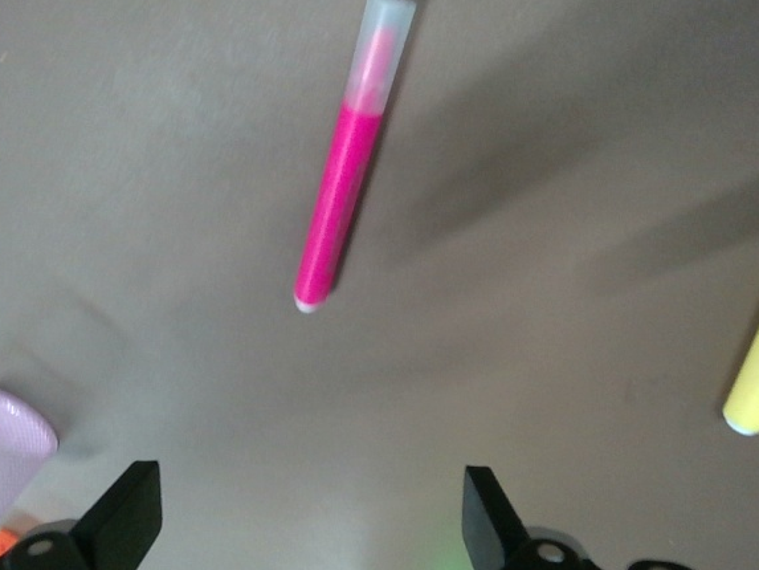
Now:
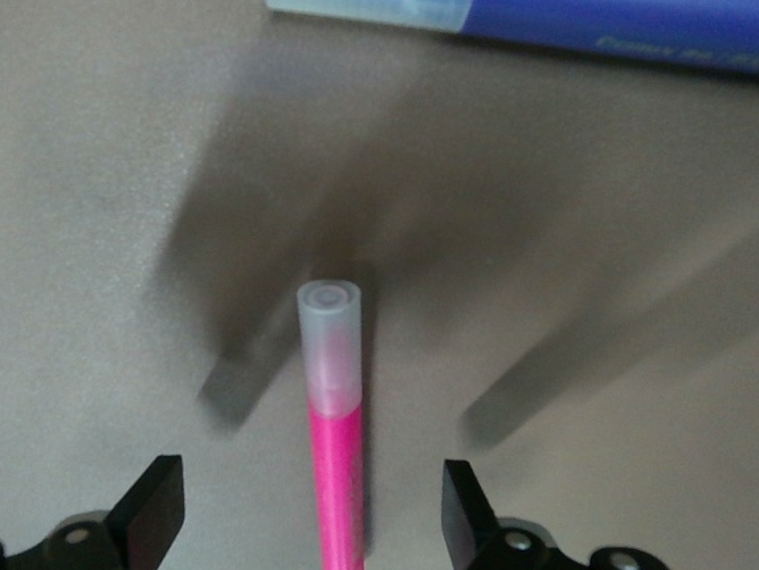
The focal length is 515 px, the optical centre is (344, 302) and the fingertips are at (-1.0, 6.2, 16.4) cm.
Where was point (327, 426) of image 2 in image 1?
[353, 121]
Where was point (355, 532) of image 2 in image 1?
[336, 244]
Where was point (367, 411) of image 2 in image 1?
[378, 144]
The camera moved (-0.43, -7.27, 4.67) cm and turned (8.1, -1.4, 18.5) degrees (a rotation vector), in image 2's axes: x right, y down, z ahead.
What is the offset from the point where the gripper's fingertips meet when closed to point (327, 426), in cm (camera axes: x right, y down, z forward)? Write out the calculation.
In image 1: (353, 121)
Lens distortion: small
With the camera's turn undone = (353, 121) rotated by (-8.1, 1.4, -18.5) degrees = (321, 203)
Disparity in y = 203 - 426 = -223 px
Pixels from centre = 203 - 302 = -99 px
Depth = (focal length * move down - pixels from centre * move ahead) / disparity = (515 * (-7.27) - (-99) * 4.67) / (-223) = (-3744.05 - (-462.33)) / (-223) = -3281.72 / (-223) = 14.7 cm
Right of the camera = (x - centre x) * depth / focal length = (327 - 344) * 14.7 / 515 = -0.5 cm
Down from the camera = (y - centre y) * depth / focal length = (426 - 302) * 14.7 / 515 = 3.5 cm
Offset = (right, down, depth) - fingertips = (-0.5, 3.5, 14.7) - (-1.0, 6.2, 16.4) = (0.5, -2.7, -1.7) cm
If I closed now, would that point be between the fingertips? no
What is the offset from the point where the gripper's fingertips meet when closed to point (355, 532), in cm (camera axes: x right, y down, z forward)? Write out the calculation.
In image 1: (336, 244)
Lens distortion: small
With the camera's turn undone = (336, 244) rotated by (-8.1, 1.4, -18.5) degrees = (342, 319)
Disparity in y = 319 - 532 = -213 px
Pixels from centre = 319 - 302 = 17 px
Depth = (focal length * move down - pixels from centre * move ahead) / disparity = (515 * (-7.27) - 17 * 4.67) / (-213) = (-3744.05 - 79.39) / (-213) = -3823.44 / (-213) = 18.0 cm
Right of the camera = (x - centre x) * depth / focal length = (355 - 344) * 18.0 / 515 = 0.4 cm
Down from the camera = (y - centre y) * depth / focal length = (532 - 302) * 18.0 / 515 = 8.0 cm
Offset = (right, down, depth) - fingertips = (0.4, 8.0, 18.0) - (-1.0, 6.2, 16.4) = (1.4, 1.8, 1.6) cm
If I closed now, would that point be between the fingertips? no
